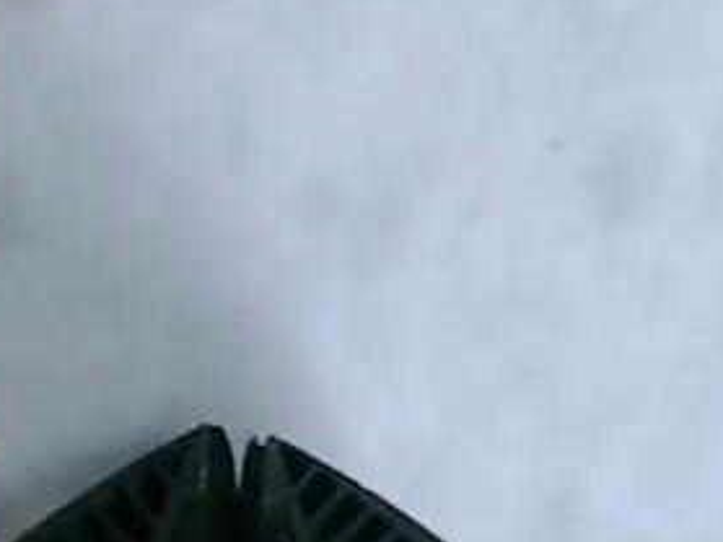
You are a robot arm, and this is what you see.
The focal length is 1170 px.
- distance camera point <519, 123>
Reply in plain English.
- The camera is separated from point <519, 123> by 155 mm.
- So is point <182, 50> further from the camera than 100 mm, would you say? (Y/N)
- Y
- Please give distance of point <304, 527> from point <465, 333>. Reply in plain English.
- From point <304, 527> to point <465, 333> it is 46 mm.
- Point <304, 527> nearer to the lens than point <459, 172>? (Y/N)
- Y
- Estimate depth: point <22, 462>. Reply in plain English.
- The distance from the camera to point <22, 462> is 139 mm.
